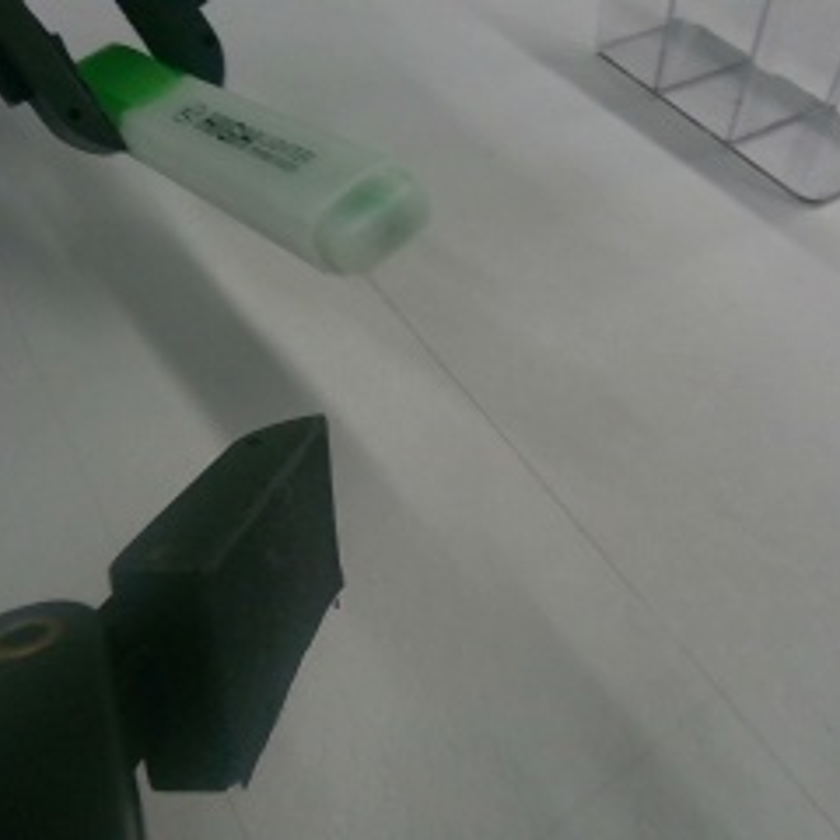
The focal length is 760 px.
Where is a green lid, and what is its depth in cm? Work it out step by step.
Pixel: (127, 78)
Opposite edges: (94, 94), (150, 59)
Apparent size = sqrt((150 - 94)^2 + (94 - 59)^2) = 66 px
Physical size: about 1.5 cm
Depth = focal length * physical size / apparent size = 760 * 1.5 / 66 = 17.3 cm
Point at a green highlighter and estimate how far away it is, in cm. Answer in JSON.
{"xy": [292, 180], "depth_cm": 14.2}
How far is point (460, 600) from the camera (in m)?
0.17
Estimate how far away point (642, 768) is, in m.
0.15
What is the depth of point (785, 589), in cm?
18.0
